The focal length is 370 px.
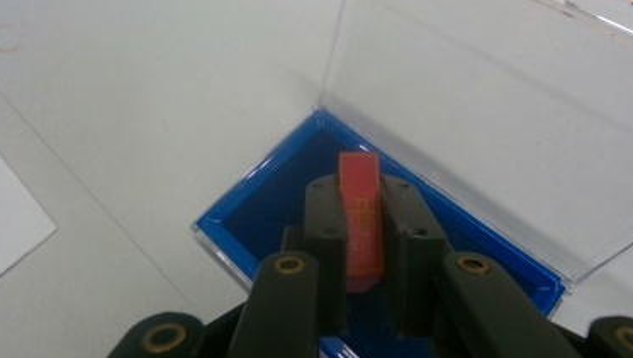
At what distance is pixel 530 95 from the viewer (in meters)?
0.20

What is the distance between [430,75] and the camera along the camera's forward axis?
0.21 meters

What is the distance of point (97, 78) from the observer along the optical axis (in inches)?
9.10

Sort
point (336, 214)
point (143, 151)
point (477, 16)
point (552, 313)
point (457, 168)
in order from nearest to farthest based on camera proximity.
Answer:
point (336, 214) → point (552, 313) → point (457, 168) → point (143, 151) → point (477, 16)

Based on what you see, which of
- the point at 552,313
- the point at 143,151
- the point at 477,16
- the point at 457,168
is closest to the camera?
the point at 552,313

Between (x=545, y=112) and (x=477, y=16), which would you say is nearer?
(x=545, y=112)

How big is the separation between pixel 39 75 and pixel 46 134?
4.9 centimetres

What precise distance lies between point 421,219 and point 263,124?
0.14 metres

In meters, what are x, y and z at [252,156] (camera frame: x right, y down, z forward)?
(-0.034, -0.012, 0.196)

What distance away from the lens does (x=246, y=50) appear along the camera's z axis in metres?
0.23

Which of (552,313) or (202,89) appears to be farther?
(202,89)

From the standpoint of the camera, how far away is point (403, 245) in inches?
2.97

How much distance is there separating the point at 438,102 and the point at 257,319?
17.6cm

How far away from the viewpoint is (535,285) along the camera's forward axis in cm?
14.2

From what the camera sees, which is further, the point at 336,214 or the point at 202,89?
the point at 202,89

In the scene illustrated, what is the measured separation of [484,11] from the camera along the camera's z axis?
0.23 m

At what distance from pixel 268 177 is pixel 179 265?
2.33 inches

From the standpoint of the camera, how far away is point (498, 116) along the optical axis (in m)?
0.19

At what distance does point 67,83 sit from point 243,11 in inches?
4.70

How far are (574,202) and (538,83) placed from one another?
0.234ft

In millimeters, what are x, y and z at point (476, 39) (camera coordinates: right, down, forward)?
(96, -83, 219)

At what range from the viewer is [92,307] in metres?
0.17

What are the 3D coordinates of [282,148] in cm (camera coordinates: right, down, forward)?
(-1.6, -1.5, 17.7)
